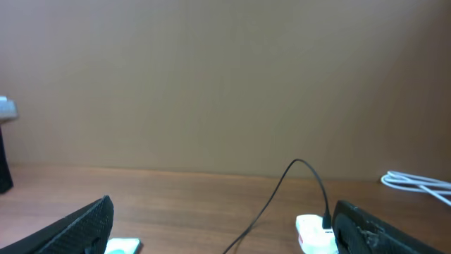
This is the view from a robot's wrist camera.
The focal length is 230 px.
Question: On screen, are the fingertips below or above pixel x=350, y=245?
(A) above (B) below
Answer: (A) above

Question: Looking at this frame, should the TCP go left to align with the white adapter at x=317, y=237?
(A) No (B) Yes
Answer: (A) No

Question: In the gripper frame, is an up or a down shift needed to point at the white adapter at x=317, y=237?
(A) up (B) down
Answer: (B) down

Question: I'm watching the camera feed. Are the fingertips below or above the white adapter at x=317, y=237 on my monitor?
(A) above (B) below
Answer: (A) above

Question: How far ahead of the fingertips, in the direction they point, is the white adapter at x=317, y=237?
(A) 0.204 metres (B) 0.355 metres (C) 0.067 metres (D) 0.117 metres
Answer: (A) 0.204 metres

